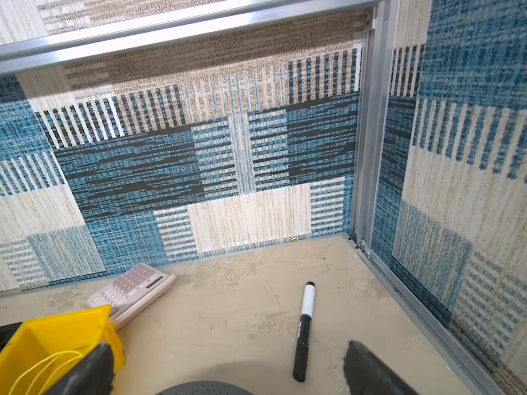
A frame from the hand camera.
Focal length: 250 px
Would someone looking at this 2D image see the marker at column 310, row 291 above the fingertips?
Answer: yes
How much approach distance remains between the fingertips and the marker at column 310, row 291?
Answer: 23.4 cm
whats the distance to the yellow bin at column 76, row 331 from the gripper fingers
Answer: 33.6 cm
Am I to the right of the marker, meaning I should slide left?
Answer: no
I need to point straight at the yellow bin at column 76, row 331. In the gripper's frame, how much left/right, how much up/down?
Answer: left: 20.5 cm, down: 19.5 cm
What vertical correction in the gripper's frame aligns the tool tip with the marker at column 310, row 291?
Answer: down: 18.0 cm
